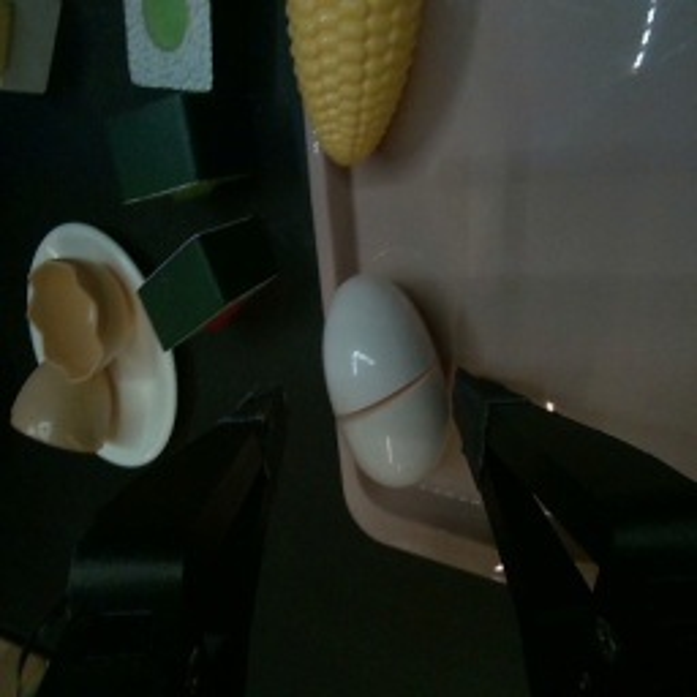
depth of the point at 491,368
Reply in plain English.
I'd estimate 17.6 centimetres.
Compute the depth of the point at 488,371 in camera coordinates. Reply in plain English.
About 17.7 centimetres from the camera.
